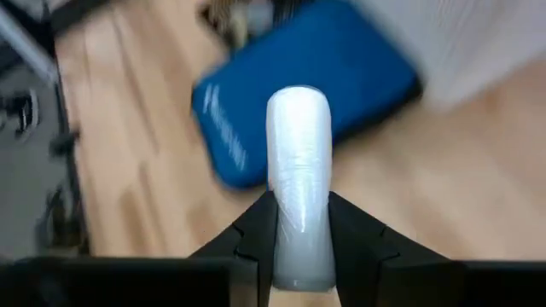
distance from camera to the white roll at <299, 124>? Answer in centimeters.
10.8 cm
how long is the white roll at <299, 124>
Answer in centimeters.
7.5 cm
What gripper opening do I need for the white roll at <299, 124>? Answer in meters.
0.020 m
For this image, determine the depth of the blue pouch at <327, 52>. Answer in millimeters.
302 mm
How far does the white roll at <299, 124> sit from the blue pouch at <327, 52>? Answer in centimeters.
22.4 cm
